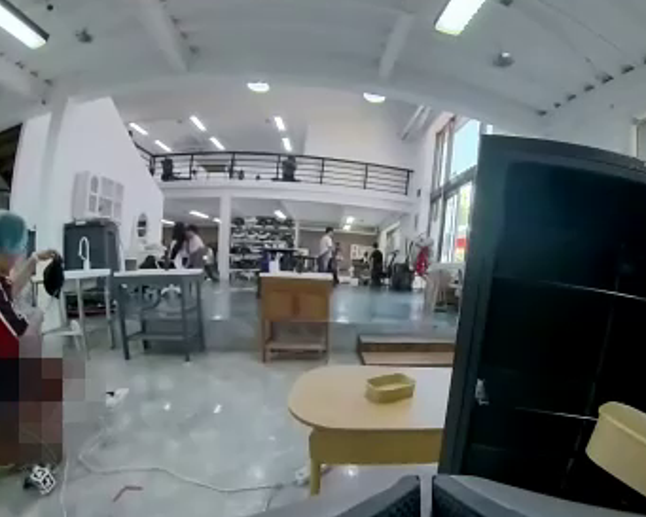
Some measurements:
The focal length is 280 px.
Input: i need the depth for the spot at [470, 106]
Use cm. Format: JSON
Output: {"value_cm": 267}
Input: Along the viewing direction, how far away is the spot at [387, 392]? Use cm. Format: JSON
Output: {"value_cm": 80}
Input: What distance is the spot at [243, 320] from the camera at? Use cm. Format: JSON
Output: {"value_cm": 277}
